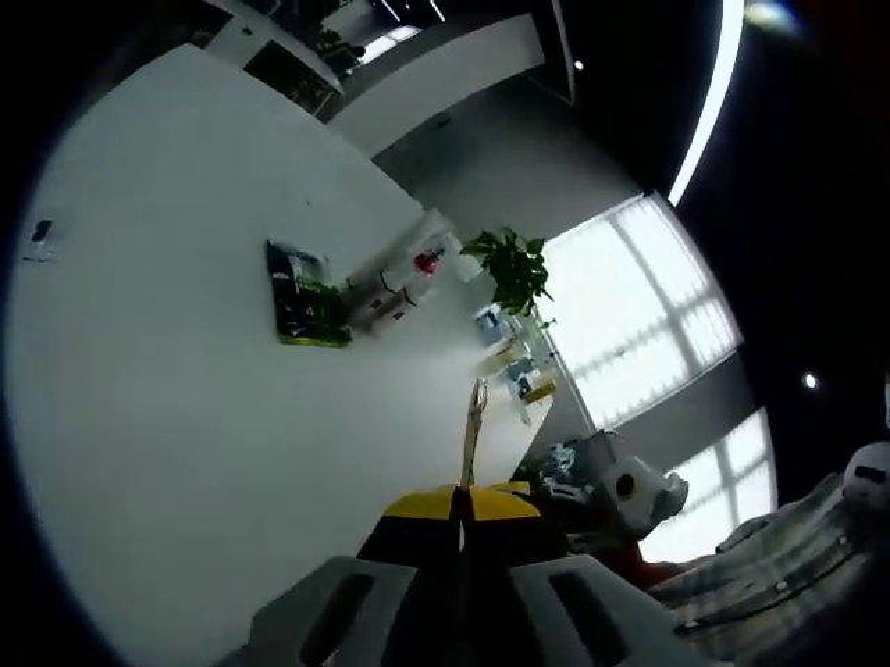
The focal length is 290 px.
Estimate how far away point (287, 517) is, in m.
0.176
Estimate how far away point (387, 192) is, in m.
0.883
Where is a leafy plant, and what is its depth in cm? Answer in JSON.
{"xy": [512, 267], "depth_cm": 110.1}
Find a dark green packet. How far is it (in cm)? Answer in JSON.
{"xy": [303, 293], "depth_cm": 31.7}
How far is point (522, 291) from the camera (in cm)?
113.4
